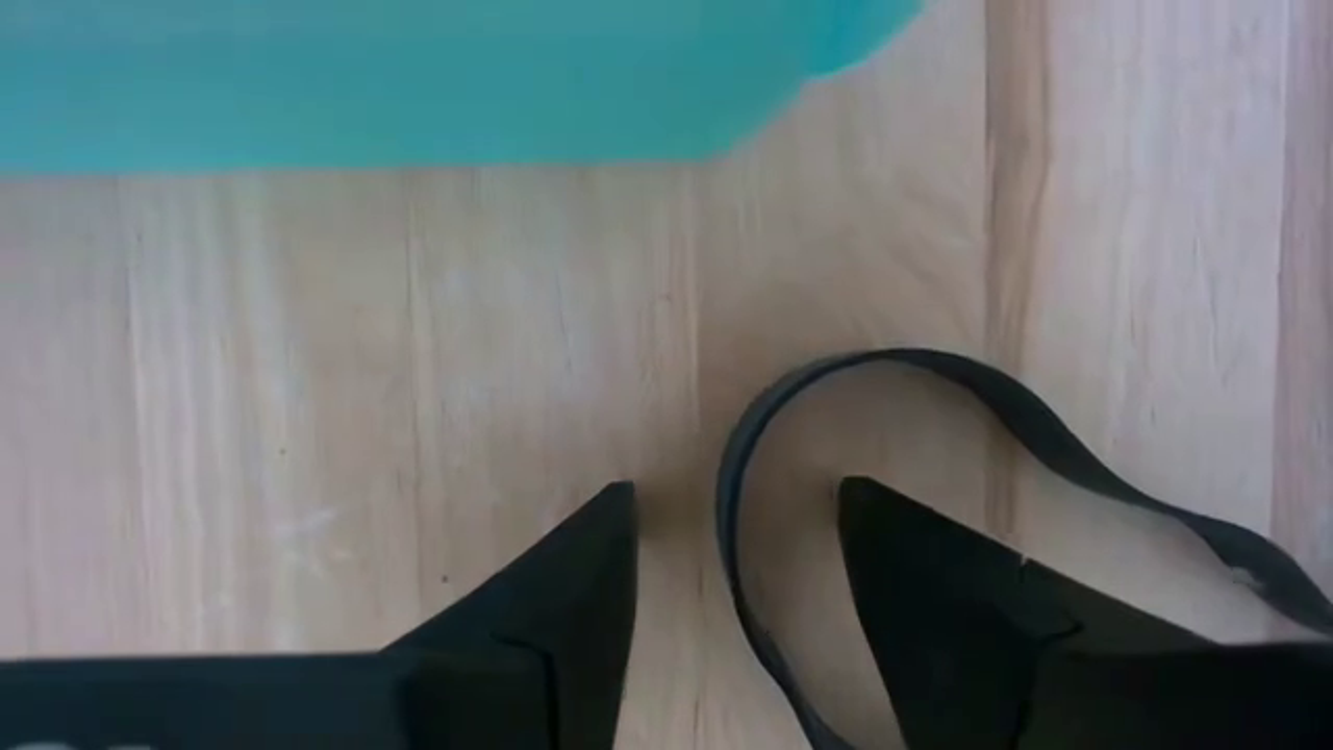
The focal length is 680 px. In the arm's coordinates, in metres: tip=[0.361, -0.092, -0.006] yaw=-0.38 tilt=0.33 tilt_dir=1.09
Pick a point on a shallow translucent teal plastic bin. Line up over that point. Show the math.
Shallow translucent teal plastic bin: at (151, 84)
Spot straight below the gripper: (733, 497)
Offset right in the image ≈ -0.094 m
Offset up in the image ≈ 0.068 m
Image right, in the arm's axes = (cos(yaw), sin(yaw)) = (cos(-0.38), sin(-0.38)) = (0.929, -0.371)
Image up, in the arm's axes = (-sin(yaw), cos(yaw)) = (0.371, 0.929)
Move = offset right × image right + offset up × image up = -0.094 × (0.929, -0.371) + 0.068 × (0.371, 0.929) = (-0.062, 0.098) m
Goal = tip + move = (0.361, -0.092) + (-0.062, 0.098) = (0.299, 0.006) m
Distance to move = √((-0.062)² + 0.098²) = 0.116 m
Lined up to begin with (within 0.02 m)? 0.116 ≥ 0.02, so no
